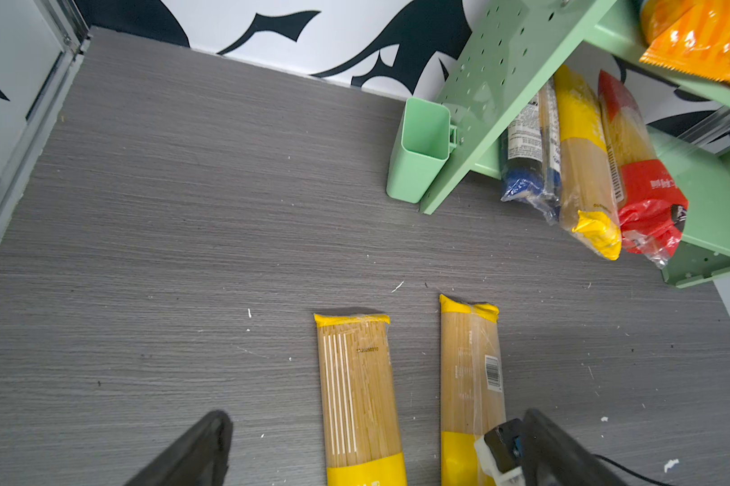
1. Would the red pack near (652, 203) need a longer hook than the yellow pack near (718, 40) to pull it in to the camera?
yes
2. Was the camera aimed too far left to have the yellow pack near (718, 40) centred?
yes
